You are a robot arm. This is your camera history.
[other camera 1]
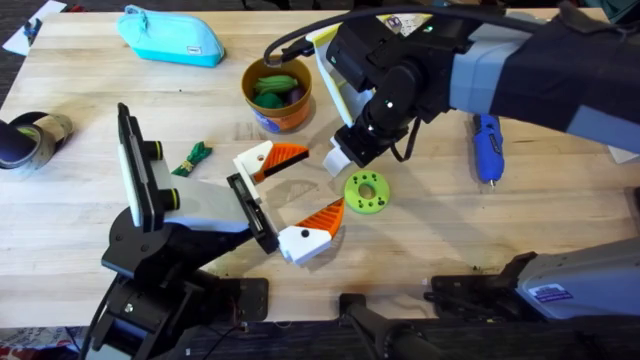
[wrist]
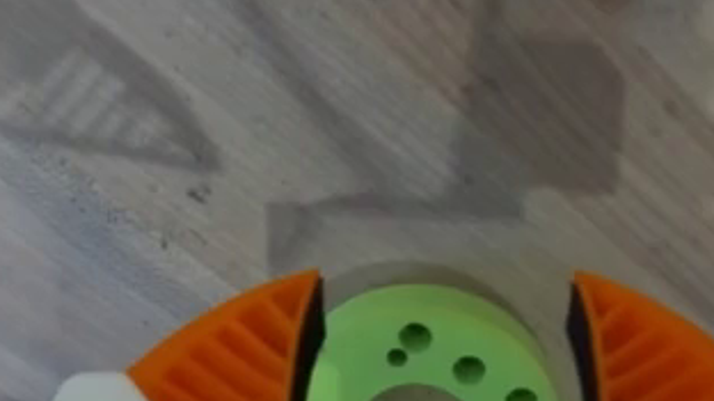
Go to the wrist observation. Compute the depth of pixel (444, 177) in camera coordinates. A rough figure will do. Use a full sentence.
The distance between the camera and pixel (444, 177) comes out to 248 millimetres.
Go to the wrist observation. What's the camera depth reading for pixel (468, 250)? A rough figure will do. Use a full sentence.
The depth at pixel (468, 250) is 255 millimetres.
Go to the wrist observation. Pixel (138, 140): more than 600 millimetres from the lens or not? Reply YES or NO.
NO
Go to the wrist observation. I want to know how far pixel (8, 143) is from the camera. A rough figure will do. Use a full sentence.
Along the camera's viewing axis, pixel (8, 143) is 267 millimetres out.
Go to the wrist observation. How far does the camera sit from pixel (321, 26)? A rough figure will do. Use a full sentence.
Pixel (321, 26) has a depth from the camera of 239 millimetres.
